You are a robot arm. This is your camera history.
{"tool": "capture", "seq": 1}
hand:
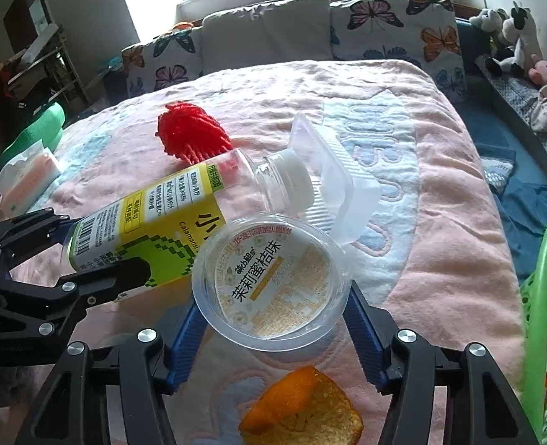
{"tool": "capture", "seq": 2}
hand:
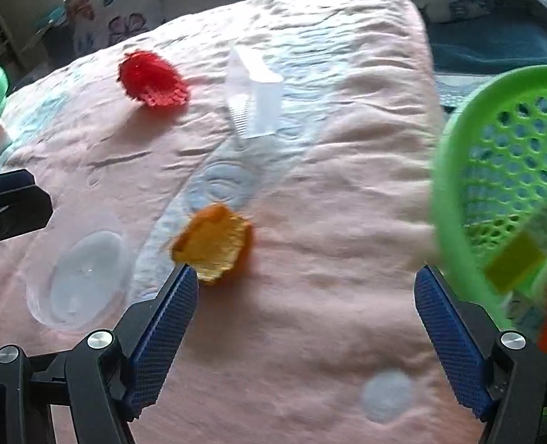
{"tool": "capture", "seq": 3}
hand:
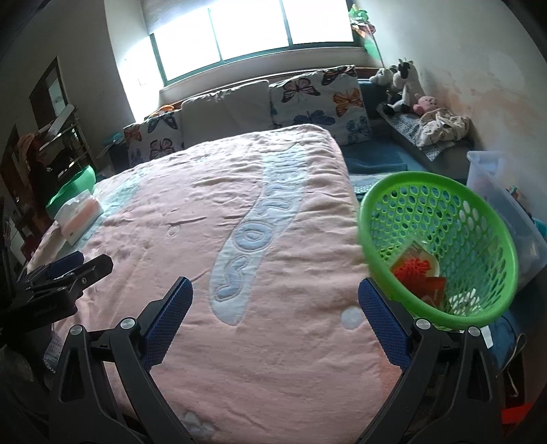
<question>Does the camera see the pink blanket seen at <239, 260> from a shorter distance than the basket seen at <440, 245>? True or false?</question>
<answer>True.</answer>
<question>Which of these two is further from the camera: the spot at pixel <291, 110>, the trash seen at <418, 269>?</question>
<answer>The spot at pixel <291, 110>.</answer>
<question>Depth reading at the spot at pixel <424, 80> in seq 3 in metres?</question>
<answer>Approx. 0.798 meters.</answer>
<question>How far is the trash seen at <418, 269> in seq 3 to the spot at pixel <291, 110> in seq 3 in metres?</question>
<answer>Approx. 1.087 meters.</answer>
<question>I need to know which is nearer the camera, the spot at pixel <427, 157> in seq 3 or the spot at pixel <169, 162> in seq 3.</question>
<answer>The spot at pixel <169, 162> in seq 3.</answer>
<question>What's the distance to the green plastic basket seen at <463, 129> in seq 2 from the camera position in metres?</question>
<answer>Approx. 0.181 meters.</answer>
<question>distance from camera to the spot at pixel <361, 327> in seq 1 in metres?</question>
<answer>Approx. 0.088 meters.</answer>
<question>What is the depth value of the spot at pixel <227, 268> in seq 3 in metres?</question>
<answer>Approx. 0.251 meters.</answer>
